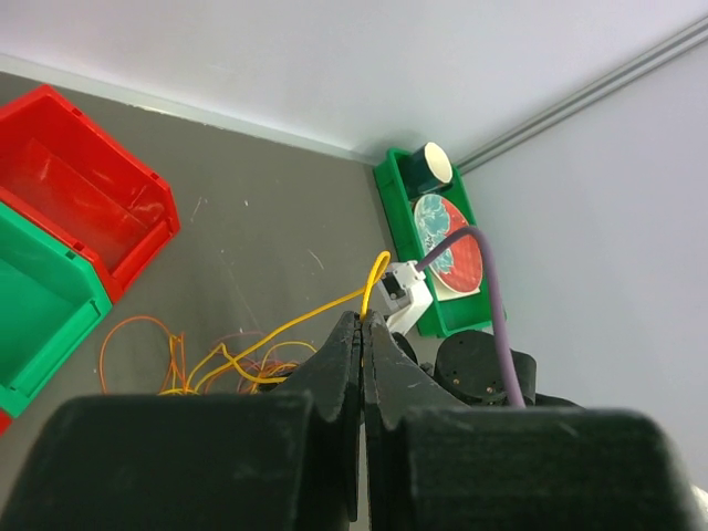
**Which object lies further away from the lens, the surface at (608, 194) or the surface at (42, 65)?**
The surface at (608, 194).

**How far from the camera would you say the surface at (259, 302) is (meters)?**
0.58 meters.

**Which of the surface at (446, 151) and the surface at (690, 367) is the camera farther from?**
The surface at (446, 151).

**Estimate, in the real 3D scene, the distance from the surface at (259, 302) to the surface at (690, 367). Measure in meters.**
0.73 meters.

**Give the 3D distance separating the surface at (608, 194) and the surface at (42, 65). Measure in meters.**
0.92 meters.

